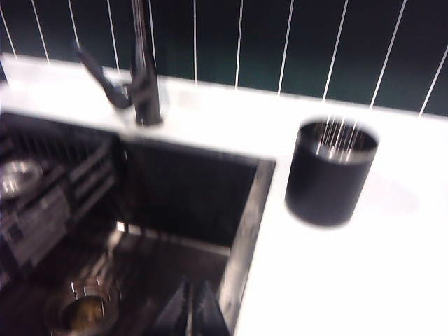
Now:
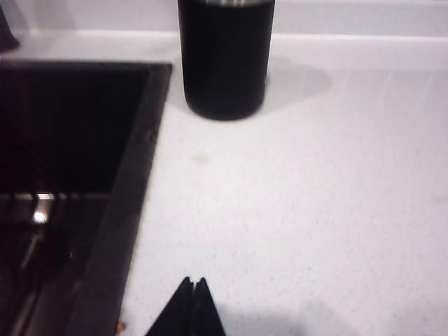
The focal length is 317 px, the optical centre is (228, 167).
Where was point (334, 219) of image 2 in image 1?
out of view
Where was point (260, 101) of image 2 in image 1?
[348, 217]
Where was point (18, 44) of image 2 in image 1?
[162, 121]
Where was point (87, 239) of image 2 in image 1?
[180, 283]
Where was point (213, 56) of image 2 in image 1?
[316, 180]
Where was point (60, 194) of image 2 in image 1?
[165, 238]
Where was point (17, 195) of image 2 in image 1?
[134, 231]
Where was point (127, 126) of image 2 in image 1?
[231, 199]
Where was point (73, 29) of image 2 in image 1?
[202, 111]
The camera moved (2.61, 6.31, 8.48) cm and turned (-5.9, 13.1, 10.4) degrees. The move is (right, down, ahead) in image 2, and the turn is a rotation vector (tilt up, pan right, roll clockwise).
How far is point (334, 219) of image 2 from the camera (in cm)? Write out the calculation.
Match in image 1: out of view, so can't triangulate
Depth: about 22.6 cm
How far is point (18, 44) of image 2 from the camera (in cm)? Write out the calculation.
Match in image 1: (162, 121)
Lens distortion: small
Without the rotation = (162, 121) rotated by (5.9, -13.1, -10.4) degrees = (68, 103)
Shift in y = 103 - 44 = 59 px
Pixels from centre = 103 - 167 = -64 px
Depth = (focal length * move down - pixels from centre * move ahead) / shift = (317 * 6.31 - (-64) * 8.48) / 59 = (2000.27 - (-542.72)) / 59 = 2542.99 / 59 = 43.1 cm
